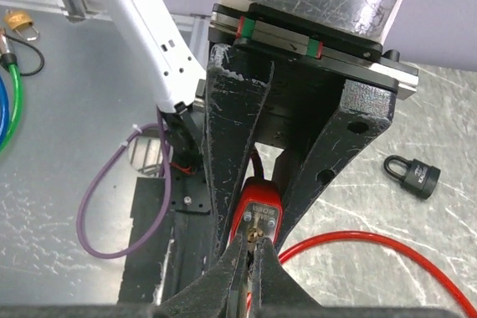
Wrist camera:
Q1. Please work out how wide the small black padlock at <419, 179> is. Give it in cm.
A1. about 5.3 centimetres

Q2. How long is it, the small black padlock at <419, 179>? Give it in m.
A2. about 0.088 metres

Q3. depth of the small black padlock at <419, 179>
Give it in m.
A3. about 0.586 metres

